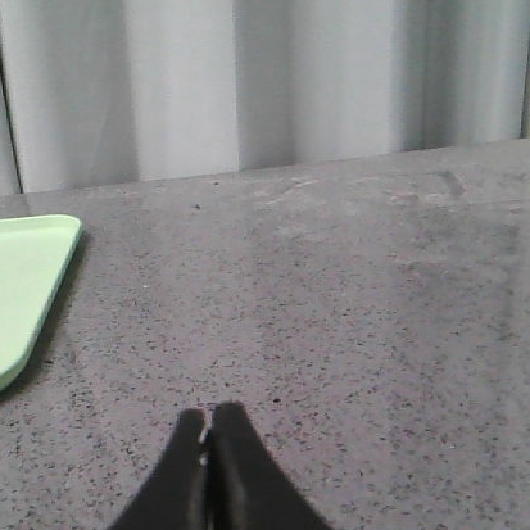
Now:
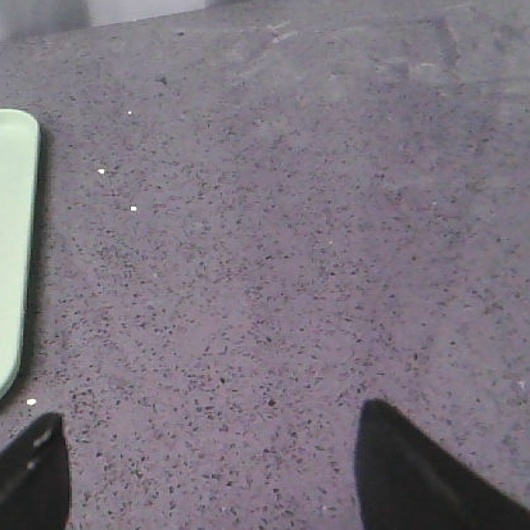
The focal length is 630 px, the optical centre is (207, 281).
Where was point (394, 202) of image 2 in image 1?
[406, 271]
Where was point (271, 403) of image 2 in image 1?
[276, 400]
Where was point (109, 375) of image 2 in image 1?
[112, 380]
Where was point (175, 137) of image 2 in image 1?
[202, 236]
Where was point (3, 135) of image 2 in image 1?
[48, 235]
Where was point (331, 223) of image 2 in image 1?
[345, 284]
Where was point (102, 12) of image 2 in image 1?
[150, 173]
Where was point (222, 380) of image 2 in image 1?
[227, 384]
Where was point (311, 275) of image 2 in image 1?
[323, 315]
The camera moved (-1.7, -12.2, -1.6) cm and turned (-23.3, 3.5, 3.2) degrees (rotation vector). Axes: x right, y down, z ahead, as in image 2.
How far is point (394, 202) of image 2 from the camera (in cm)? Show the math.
Match in image 1: (406, 271)
Lens distortion: small
Without the rotation = (406, 271) rotated by (23.3, -3.5, -3.2) degrees = (373, -11)
Parallax in y = -11 - 202 = -213 px
Pixels from centre = -11 - 281 = -292 px
Depth = (focal length · move down - pixels from centre · move ahead) / parallax = (630 · (-12.2) - (-292) · (-1.6)) / (-213) = (-7686 - 467.2) / (-213) = -8153.2 / (-213) = 38.3 cm
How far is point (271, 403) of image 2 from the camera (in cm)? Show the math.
Match in image 1: (276, 400)
Lens distortion: small
Without the rotation = (276, 400) rotated by (23.3, -3.5, -3.2) degrees = (236, 137)
Parallax in y = 137 - 403 = -266 px
Pixels from centre = 137 - 281 = -144 px
Depth = (focal length · move down - pixels from centre · move ahead) / parallax = (630 · (-12.2) - (-144) · (-1.6)) / (-266) = (-7686 - 230.4) / (-266) = -7916.4 / (-266) = 29.8 cm
